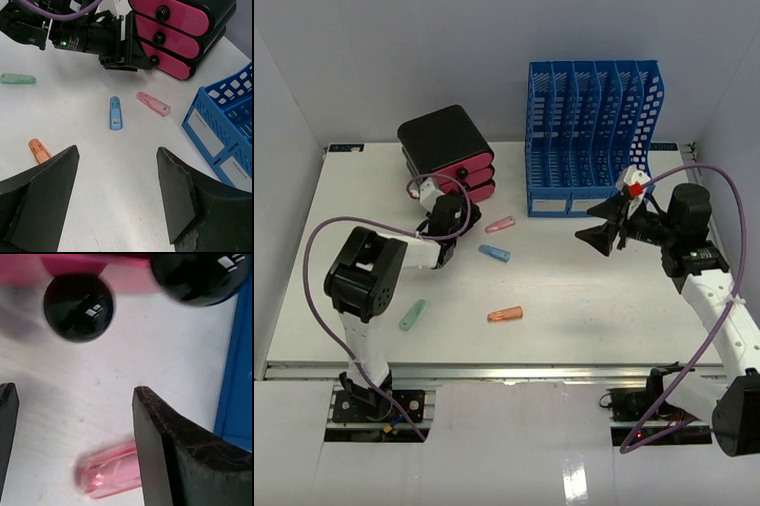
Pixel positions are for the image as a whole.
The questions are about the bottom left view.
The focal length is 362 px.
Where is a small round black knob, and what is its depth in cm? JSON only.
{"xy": [78, 307], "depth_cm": 13.9}
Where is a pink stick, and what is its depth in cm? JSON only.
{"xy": [108, 471], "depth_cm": 19.1}
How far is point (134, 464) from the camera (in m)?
0.200
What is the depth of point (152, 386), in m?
0.231
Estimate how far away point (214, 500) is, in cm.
5.5
